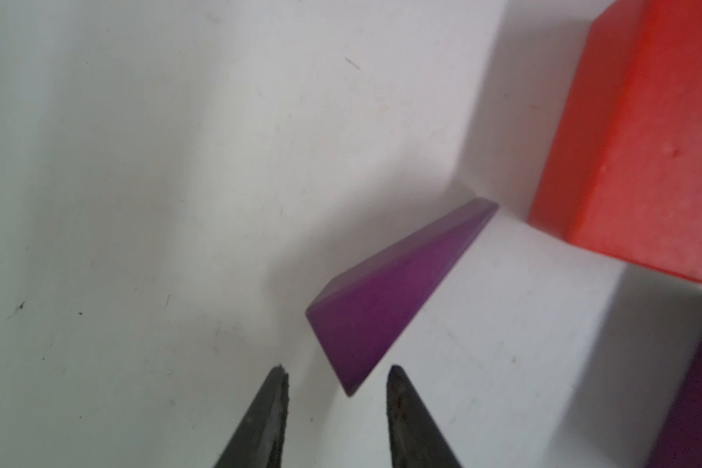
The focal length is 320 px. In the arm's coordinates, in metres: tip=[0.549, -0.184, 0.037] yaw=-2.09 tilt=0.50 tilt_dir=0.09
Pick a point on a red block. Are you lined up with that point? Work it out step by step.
Red block: pixel (694, 56)
Spot straight below the gripper: (338, 382)
Offset right in the image ≈ 0.077 m
Offset up in the image ≈ 0.080 m
Image right, in the arm's axes = (cos(yaw), sin(yaw)) = (cos(-2.09), sin(-2.09)) = (-0.496, -0.868)
Image up, in the arm's axes = (-sin(yaw), cos(yaw)) = (0.868, -0.496)
Move = offset right × image right + offset up × image up = 0.077 × (-0.496, -0.868) + 0.080 × (0.868, -0.496) = (0.031, -0.107) m
Target = tip + move = (0.549, -0.184) + (0.031, -0.107) = (0.580, -0.291) m
Length of the move = √(0.031² + (-0.107)²) = 0.111 m
Lined up (within 0.02 m)? 0.111 ≥ 0.02, so no
